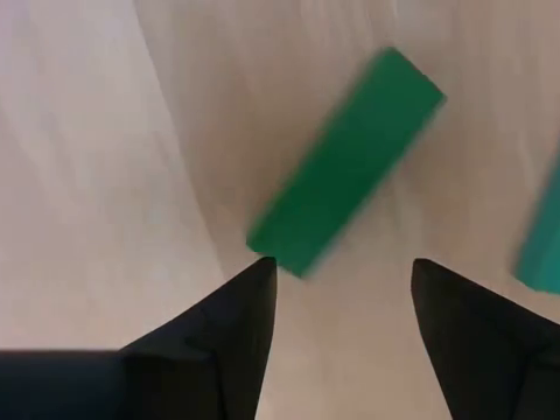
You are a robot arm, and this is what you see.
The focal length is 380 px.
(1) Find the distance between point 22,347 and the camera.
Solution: It's about 143 mm away.
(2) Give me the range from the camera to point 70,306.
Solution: Somewhere near 140 mm.
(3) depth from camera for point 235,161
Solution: That's 128 mm.
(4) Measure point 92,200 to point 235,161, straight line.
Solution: Straight line: 48 mm.
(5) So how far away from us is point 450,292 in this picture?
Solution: Point 450,292 sits about 79 mm away.
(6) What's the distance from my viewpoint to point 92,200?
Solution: The camera is 130 mm from point 92,200.
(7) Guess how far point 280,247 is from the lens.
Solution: 129 mm or so.
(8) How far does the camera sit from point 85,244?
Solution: Depth: 134 mm.
